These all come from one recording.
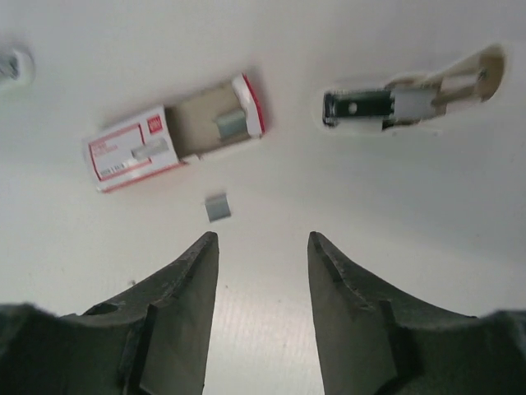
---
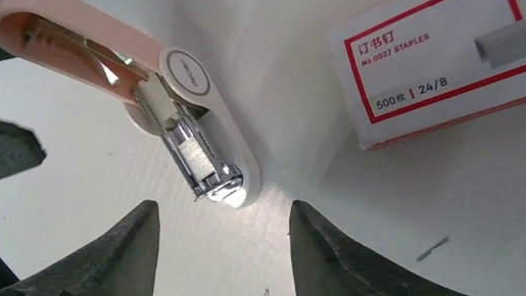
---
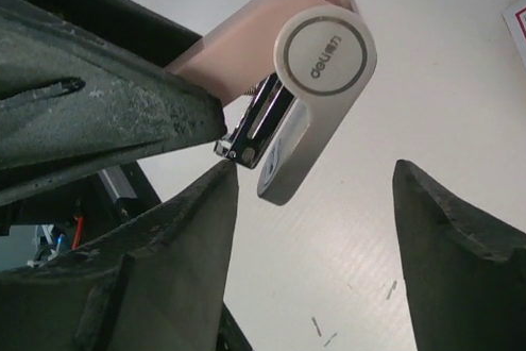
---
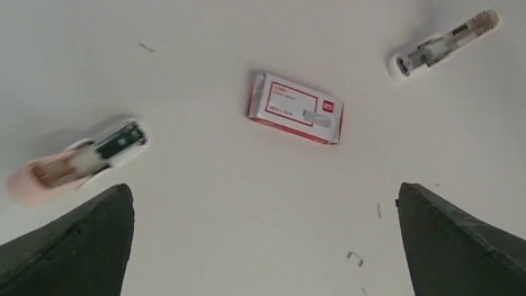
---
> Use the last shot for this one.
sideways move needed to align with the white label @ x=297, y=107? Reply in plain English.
2.2 centimeters right or so.
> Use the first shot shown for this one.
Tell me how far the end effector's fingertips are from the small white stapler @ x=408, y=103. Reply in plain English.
Something like 9.4 centimeters.
